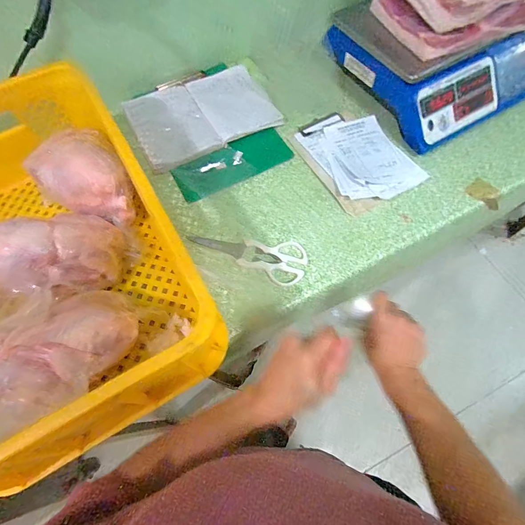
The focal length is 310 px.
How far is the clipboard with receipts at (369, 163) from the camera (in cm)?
59.5
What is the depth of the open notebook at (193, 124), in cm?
65.1
